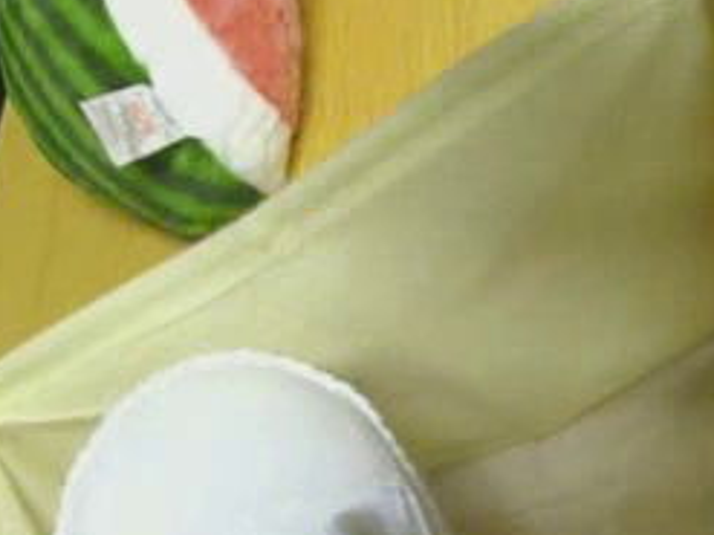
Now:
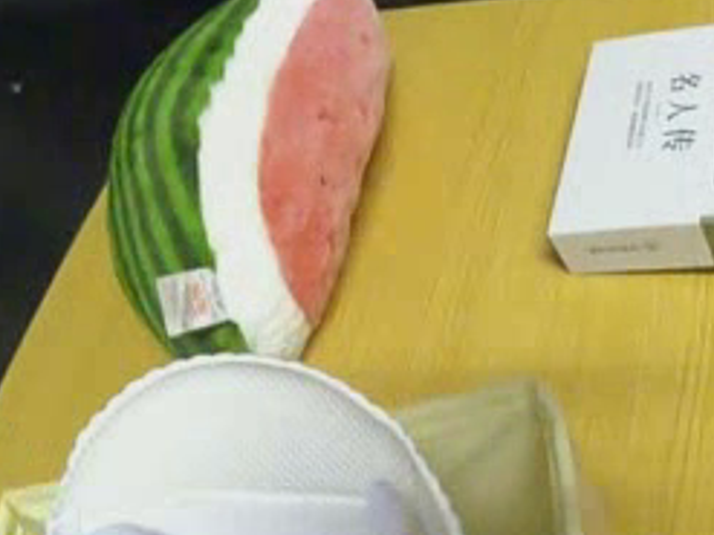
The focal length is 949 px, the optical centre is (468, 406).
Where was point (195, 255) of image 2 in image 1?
[120, 75]
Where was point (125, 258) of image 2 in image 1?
[39, 116]
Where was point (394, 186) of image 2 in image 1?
out of view
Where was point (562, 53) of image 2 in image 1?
out of view
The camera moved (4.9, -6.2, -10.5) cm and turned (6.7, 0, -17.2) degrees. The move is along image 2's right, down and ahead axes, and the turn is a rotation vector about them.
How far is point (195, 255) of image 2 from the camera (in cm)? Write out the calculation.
In image 1: (120, 75)
Lens distortion: too large to triangulate
Depth ≈ 47.6 cm
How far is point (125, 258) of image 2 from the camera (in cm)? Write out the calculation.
In image 1: (39, 116)
Lens distortion: too large to triangulate
Depth ≈ 51.8 cm
